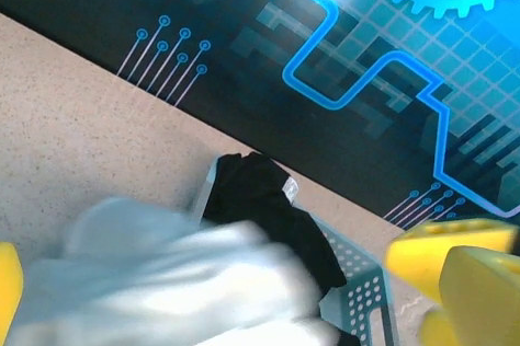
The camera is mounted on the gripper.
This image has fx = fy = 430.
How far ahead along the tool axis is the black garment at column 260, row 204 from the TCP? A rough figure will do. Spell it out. Thirty-two centimetres.
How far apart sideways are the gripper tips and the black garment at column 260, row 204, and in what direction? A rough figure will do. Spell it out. Four centimetres right.
